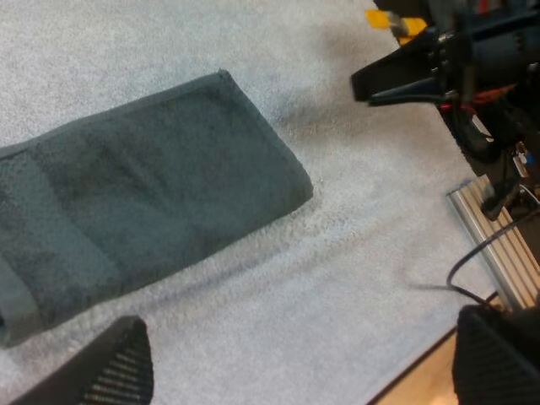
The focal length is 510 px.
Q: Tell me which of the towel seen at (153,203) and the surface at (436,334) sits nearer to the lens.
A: towel seen at (153,203)
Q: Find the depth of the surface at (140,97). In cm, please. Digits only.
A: 45.4
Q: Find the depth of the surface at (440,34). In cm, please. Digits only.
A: 38.7
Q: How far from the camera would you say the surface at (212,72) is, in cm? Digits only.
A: 50.9
